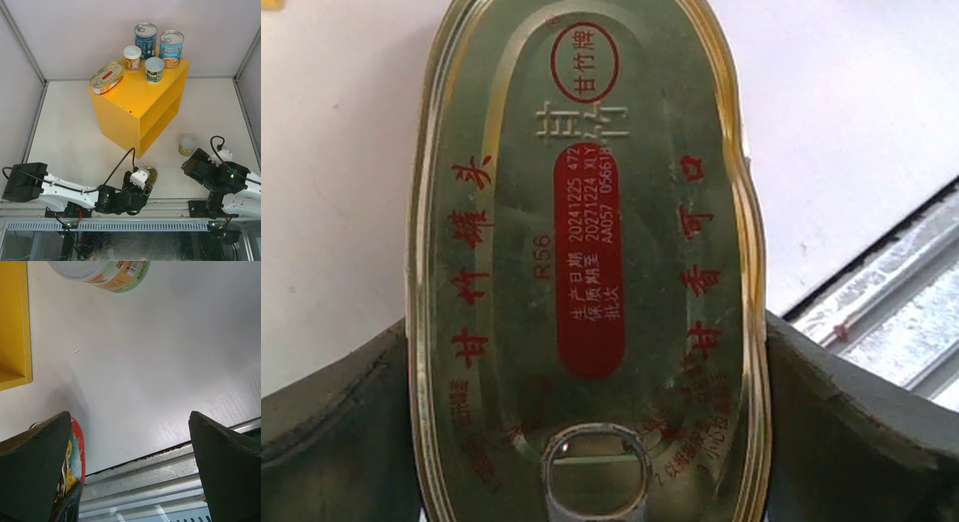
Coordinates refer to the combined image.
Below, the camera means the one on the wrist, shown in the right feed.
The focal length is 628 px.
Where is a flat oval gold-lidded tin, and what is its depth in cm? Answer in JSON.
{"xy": [585, 325], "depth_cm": 12.5}
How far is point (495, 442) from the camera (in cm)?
11.9
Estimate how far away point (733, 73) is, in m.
0.14
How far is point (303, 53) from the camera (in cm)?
20.7
